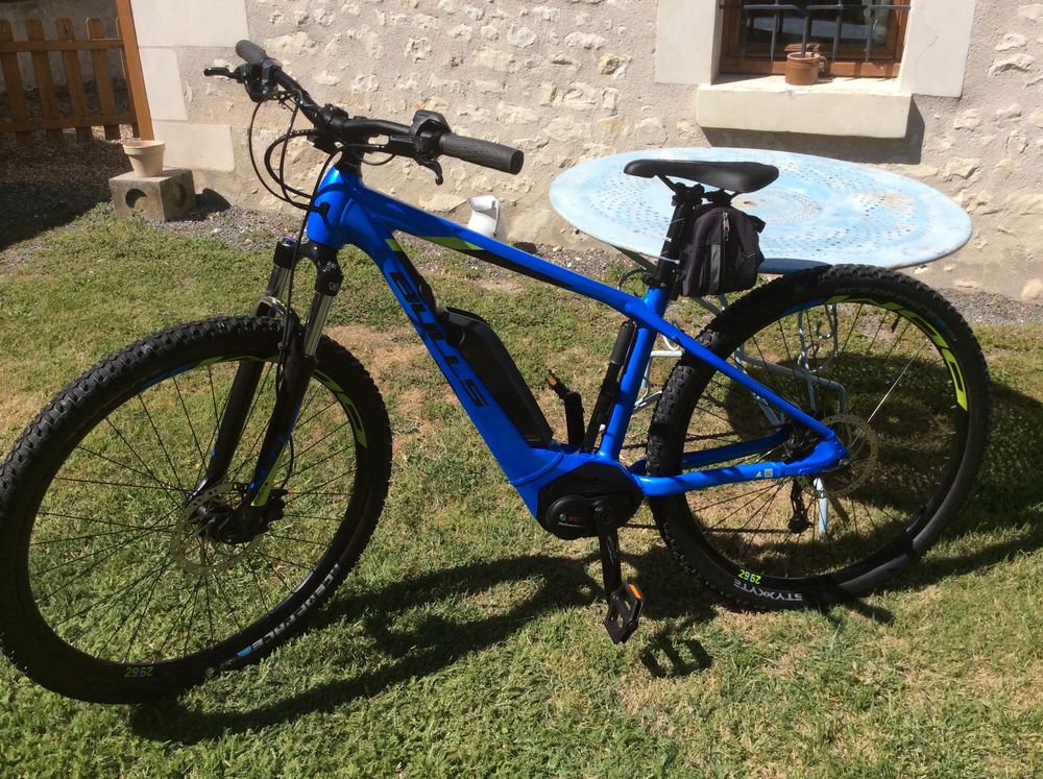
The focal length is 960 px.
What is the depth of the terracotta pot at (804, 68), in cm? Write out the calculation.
Endpoints: (785, 65), (825, 65)
Physical size ~ 16.0 cm
Size in the image = 825 - 785 = 40 px
Depth = focal length * physical size / size in the image = 960 * 16.0 / 40 = 384.0 cm
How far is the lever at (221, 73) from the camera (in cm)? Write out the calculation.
Endpoints: (203, 74), (243, 74)
Physical size ~ 6.6 cm
Size in the image = 243 - 203 = 40 px
Depth = focal length * physical size / size in the image = 960 * 6.6 / 40 = 158.4 cm
